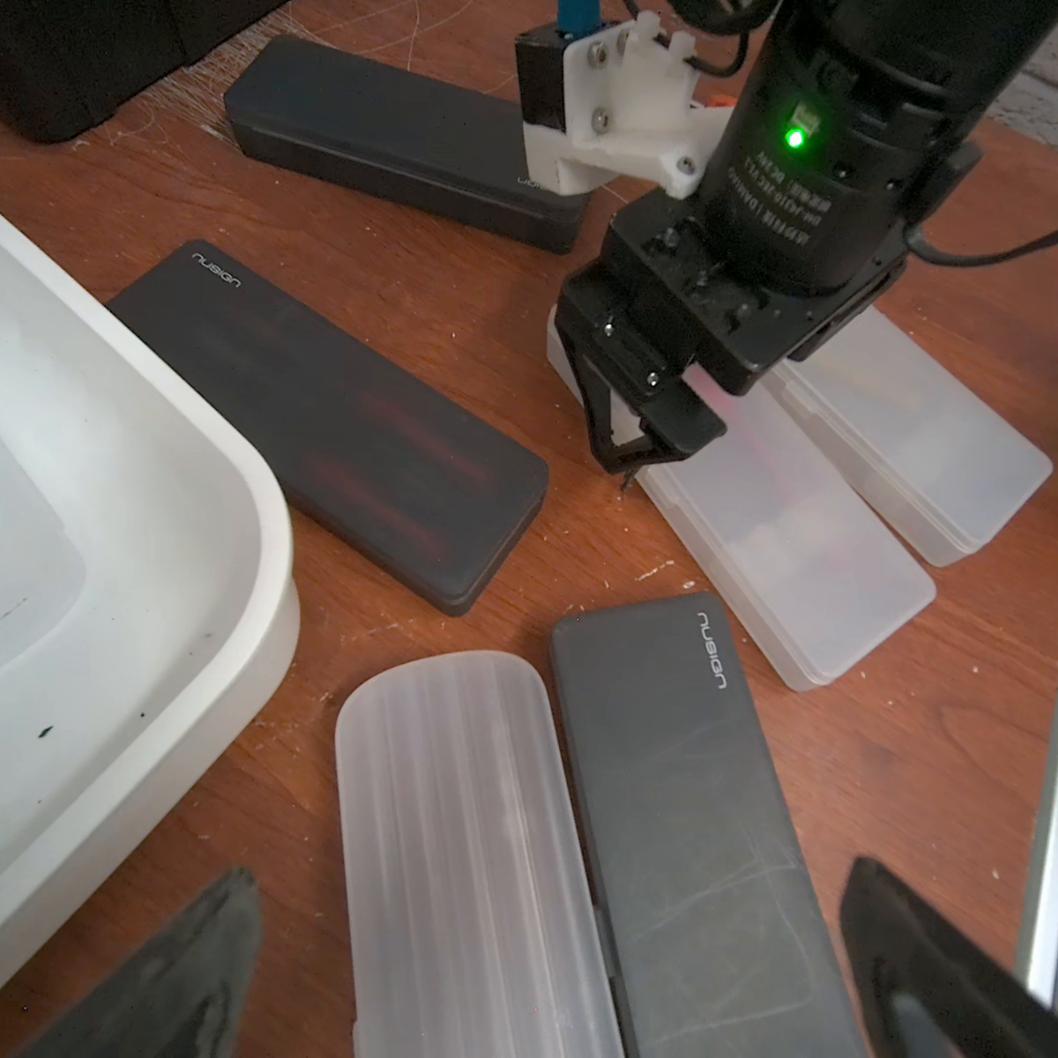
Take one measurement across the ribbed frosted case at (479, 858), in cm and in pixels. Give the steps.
Real size ≈ 7.6 cm
Edge pixels: (345, 867), (580, 852)
Size in pixels = √((580 - 345)² + (867 - 852)²) = 235 px
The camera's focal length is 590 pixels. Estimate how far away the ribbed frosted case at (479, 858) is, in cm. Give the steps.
Distance from the camera = focal length × real size / size in pixels = 590 × 7.6 / 235 = 19.1 cm
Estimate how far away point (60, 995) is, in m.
0.182
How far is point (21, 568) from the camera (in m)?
0.224
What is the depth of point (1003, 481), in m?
0.276
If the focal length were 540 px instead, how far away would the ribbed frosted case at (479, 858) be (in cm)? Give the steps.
Distance from the camera = focal length × real size / size in pixels = 540 × 7.6 / 235 = 17.5 cm
